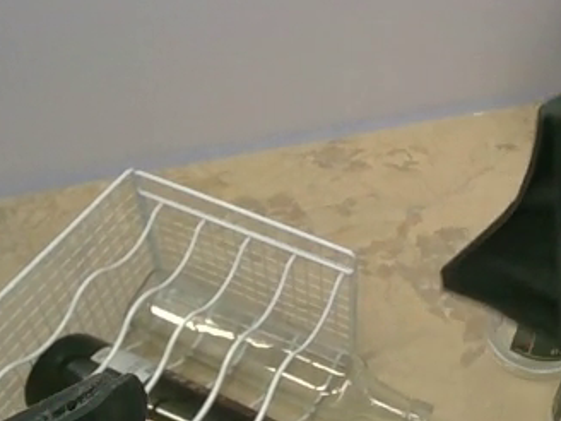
Work out how far the spot at pixel (462, 365) is from the camera's viewpoint. Measure in meters. Just the number.

0.627

How much is the distance from the spot at pixel (74, 88) to the spot at pixel (462, 365), in meters? Just the number.

0.458

Depth estimate for the spot at pixel (303, 134), please. Measure in meters. Just the number.

0.862

Check whether the distance from the camera to the spot at pixel (513, 50) is below 0.4 m. Answer yes or no.

No.

camera to the spot at pixel (82, 55) distance pls
Measure in meters. Just the number.

0.742

